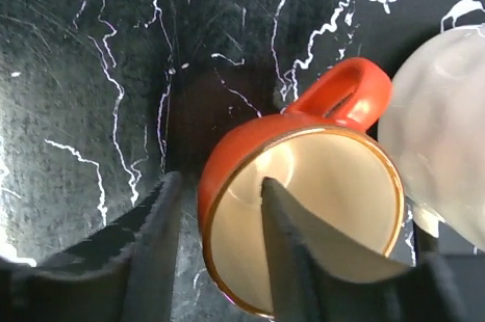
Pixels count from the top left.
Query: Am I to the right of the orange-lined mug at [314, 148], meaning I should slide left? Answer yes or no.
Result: No
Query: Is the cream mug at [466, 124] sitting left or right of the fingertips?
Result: Right
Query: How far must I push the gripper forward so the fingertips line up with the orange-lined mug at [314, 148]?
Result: About 0.012 m
